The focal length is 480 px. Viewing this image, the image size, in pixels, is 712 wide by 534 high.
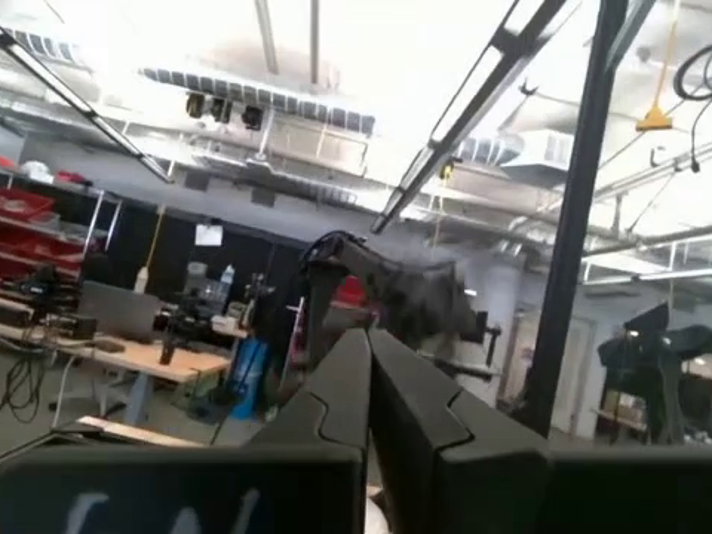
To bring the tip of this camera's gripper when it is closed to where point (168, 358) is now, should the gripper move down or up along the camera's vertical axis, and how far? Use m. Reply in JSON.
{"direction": "down", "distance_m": 0.371}

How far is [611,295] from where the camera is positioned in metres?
5.29

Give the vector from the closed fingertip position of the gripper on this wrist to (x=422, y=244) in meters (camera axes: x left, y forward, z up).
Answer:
(-0.679, 5.013, 0.261)

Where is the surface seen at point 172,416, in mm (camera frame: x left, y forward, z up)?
(1010, 2565, -820)

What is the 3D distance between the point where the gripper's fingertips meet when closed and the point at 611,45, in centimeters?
87.2

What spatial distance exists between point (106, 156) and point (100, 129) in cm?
34.3

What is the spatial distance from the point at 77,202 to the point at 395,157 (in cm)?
317.4

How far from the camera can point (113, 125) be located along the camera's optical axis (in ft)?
15.44

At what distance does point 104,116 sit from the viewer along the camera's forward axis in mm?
4388

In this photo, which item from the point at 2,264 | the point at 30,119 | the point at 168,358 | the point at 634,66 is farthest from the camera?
the point at 30,119

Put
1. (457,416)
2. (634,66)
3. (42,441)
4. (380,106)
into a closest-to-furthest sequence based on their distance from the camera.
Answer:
(457,416)
(42,441)
(634,66)
(380,106)

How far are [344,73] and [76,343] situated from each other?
2.60 metres

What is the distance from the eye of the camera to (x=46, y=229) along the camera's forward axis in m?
4.37

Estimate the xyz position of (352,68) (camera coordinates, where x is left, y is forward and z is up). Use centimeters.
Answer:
(3.4, 345.1, 141.9)

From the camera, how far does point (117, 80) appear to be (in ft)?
13.92

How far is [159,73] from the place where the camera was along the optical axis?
371.6 cm

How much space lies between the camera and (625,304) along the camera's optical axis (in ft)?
17.27

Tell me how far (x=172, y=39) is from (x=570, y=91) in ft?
9.36

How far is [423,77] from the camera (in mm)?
3365

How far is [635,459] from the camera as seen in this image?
3.6cm

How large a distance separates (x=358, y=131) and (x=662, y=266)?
3.41m

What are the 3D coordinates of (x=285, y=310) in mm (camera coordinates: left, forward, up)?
(662, 4428, -406)

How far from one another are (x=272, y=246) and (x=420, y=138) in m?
1.96

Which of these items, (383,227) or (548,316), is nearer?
(548,316)

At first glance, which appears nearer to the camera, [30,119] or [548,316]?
[548,316]

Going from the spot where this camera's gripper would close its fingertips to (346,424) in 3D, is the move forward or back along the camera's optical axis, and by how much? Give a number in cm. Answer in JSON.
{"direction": "back", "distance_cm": 4.7}

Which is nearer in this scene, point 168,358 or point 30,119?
point 168,358
